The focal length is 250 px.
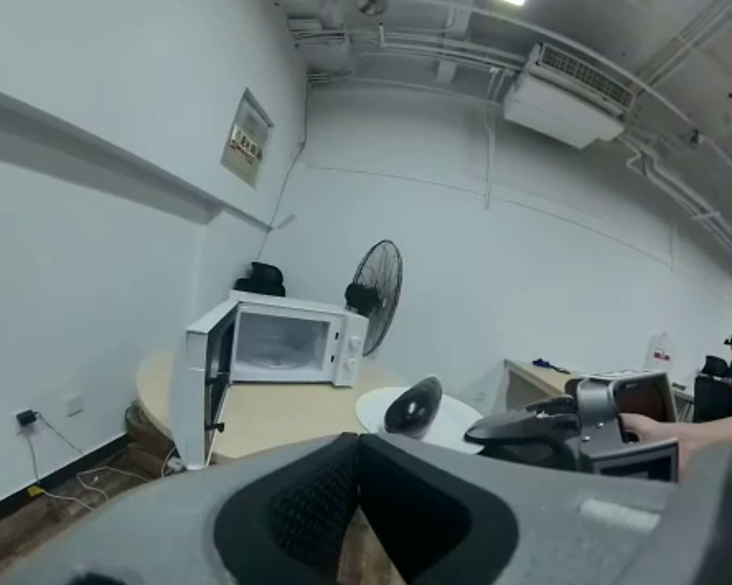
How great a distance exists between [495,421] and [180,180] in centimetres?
150.4

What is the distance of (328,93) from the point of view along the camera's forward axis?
2.134 metres

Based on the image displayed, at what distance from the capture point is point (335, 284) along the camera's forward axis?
83.55 inches

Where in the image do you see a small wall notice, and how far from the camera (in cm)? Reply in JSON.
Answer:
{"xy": [249, 139], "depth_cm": 149.9}

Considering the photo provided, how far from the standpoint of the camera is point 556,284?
2.033 m

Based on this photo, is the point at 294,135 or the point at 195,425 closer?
the point at 195,425

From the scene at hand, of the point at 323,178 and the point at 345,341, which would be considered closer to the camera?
the point at 345,341

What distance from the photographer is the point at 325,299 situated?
212.4 cm

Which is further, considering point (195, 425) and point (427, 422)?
point (195, 425)

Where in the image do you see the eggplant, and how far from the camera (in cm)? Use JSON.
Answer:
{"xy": [414, 409], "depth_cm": 22.3}

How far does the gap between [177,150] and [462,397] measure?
267.5 centimetres

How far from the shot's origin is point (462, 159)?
6.850 feet

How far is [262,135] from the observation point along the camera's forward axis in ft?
5.375

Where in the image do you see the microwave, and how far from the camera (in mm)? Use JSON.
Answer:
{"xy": [282, 343], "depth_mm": 960}

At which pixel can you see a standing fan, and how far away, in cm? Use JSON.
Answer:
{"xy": [376, 284], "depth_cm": 170.0}

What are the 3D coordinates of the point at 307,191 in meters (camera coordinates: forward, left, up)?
(2.150, 0.519, 0.913)

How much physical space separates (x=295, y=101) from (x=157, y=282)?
1.877 m

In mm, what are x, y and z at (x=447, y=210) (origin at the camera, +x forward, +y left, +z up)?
(2091, -708, 723)

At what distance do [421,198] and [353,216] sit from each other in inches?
23.90

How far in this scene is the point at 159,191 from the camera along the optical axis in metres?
1.019

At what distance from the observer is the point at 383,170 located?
2.122 metres
